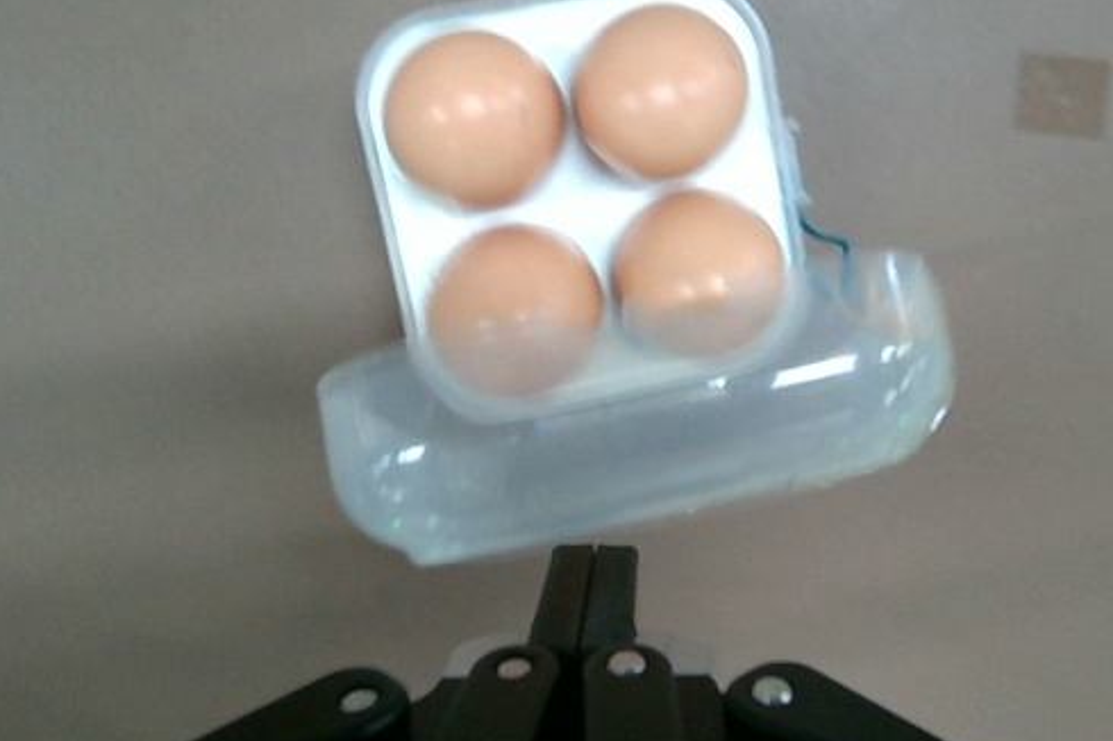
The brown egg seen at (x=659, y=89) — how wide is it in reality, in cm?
~4.0 cm
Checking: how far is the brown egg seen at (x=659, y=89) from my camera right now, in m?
~0.195 m
